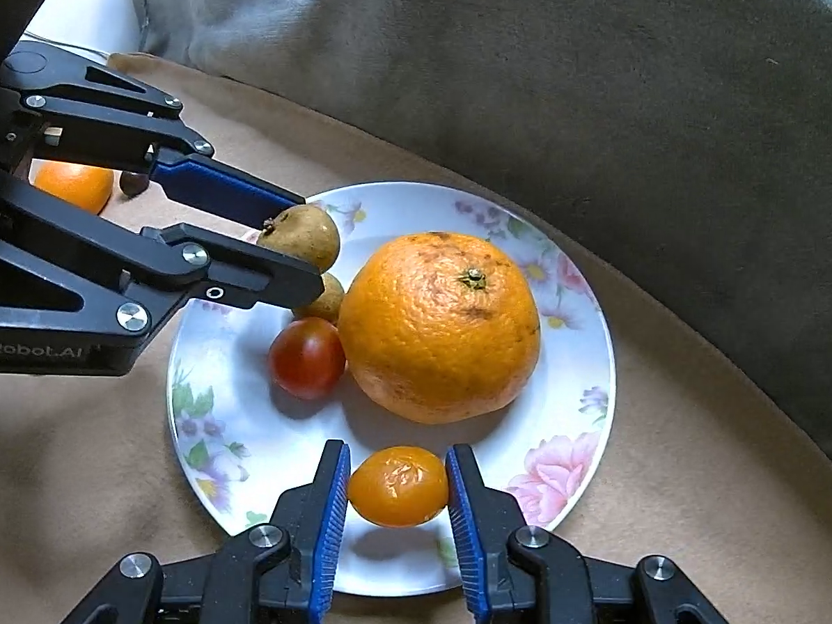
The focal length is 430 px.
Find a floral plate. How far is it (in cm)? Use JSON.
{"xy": [589, 352], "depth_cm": 15.6}
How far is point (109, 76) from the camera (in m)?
0.11
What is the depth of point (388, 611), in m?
0.14
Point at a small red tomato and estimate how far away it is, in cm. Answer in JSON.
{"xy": [308, 356], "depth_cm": 16.3}
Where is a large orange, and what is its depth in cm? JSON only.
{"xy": [439, 324], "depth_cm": 13.1}
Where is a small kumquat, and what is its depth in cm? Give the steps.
Pixel: (399, 487)
Endpoints: (398, 446), (398, 528)
Apparent size = 528 - 446 = 82 px
Physical size ≈ 2.3 cm
Depth = focal length * physical size / apparent size = 430 * 2.3 / 82 = 12.1 cm
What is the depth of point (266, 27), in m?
0.21
